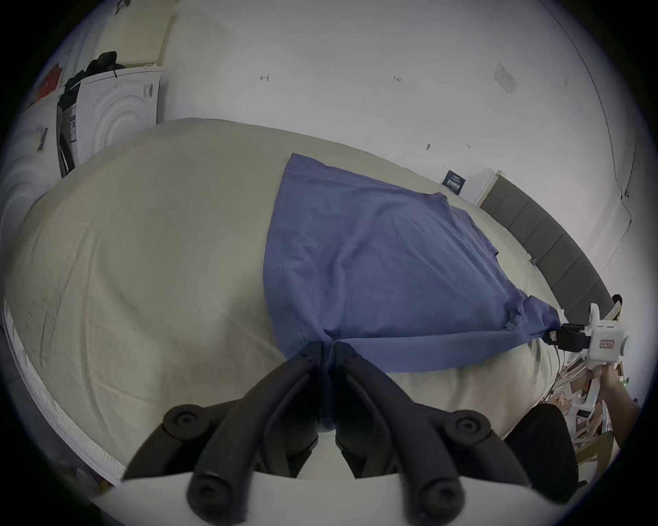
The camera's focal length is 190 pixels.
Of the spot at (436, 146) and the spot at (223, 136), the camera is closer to the spot at (223, 136).
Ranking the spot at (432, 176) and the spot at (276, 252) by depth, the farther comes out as the spot at (432, 176).
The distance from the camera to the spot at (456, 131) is 82.6 centimetres.
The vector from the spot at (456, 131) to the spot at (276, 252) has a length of 129.7 centimetres.
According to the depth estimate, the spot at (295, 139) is 68.6 centimetres from the camera.
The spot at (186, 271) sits 16.0 centimetres from the camera.
